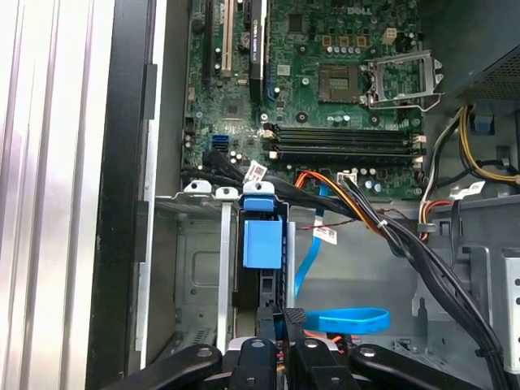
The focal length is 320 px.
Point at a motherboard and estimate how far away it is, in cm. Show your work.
Position in the image: (282, 95)
Edges: (186, 99), (415, 99)
Size in pixels = 415 - 186 = 229 px
True size ≈ 23.1 cm
Distance = focal length * true size / size in pixels = 320 * 23.1 / 229 = 32.3 cm
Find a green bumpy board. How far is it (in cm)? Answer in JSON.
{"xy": [347, 32], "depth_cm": 33.9}
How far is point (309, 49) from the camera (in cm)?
33.8
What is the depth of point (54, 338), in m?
0.324
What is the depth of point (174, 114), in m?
0.283
